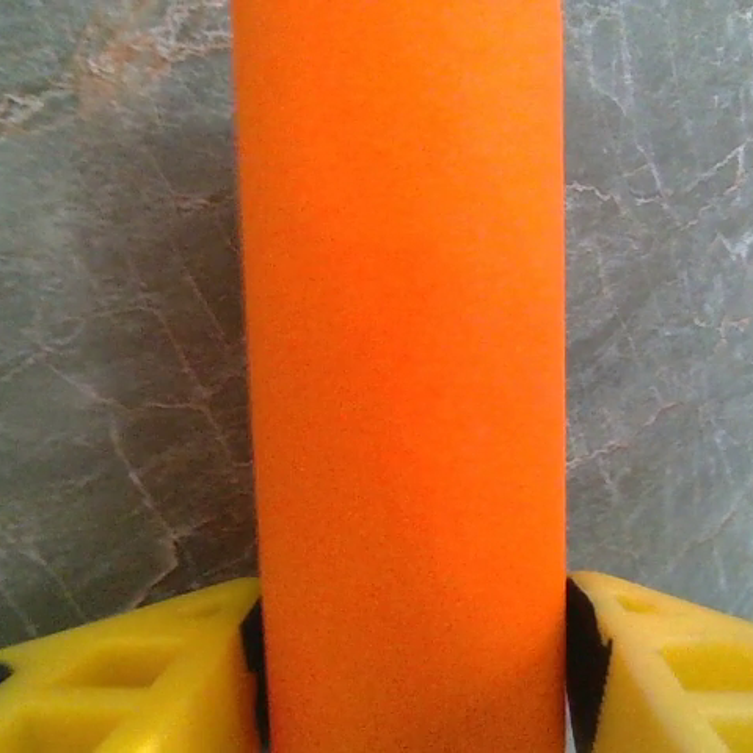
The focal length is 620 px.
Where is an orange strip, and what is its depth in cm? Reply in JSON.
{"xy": [400, 124], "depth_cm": 6.5}
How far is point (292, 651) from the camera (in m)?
0.07
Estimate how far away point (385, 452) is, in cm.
6.8
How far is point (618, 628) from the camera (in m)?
0.07
